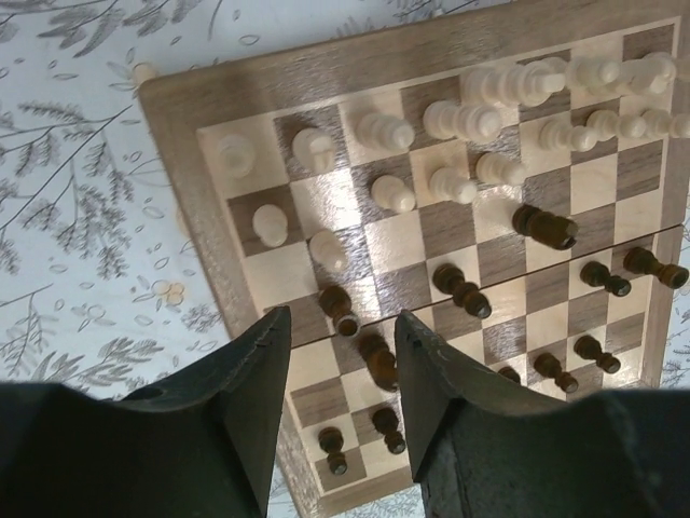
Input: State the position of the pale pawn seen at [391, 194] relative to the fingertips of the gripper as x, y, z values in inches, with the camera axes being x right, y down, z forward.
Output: (0.9, -2.0, 1.8)
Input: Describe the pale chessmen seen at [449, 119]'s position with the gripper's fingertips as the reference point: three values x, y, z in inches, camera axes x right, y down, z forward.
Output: (1.9, -3.3, 1.5)
